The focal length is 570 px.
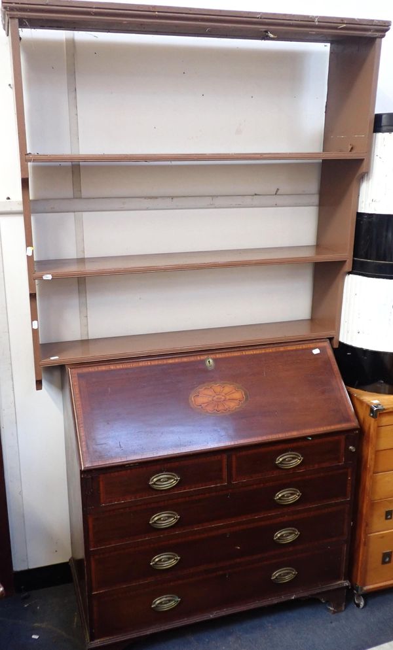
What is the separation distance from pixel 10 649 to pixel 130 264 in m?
1.49

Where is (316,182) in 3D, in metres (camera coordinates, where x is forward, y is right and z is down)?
(2.42, 0.51, -0.60)

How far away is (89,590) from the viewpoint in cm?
194

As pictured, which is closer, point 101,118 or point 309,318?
point 101,118

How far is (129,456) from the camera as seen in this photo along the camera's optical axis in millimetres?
1892

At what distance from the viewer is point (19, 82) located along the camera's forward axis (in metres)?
1.75

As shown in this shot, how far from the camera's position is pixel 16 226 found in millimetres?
2098

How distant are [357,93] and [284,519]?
1623 mm

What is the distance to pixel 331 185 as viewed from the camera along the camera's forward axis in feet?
7.65

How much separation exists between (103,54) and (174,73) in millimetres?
271

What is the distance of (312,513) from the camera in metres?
2.17

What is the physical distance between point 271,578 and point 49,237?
155 cm

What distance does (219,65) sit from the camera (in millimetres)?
2199

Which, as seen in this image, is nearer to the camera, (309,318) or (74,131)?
(74,131)

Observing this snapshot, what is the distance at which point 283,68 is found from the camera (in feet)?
7.45

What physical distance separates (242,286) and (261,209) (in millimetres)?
328

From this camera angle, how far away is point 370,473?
7.25ft

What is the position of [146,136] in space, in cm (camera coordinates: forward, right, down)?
(219, -19, -72)

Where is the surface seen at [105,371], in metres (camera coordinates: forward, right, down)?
(2.06, -0.33, 0.17)

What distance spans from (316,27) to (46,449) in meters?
1.88
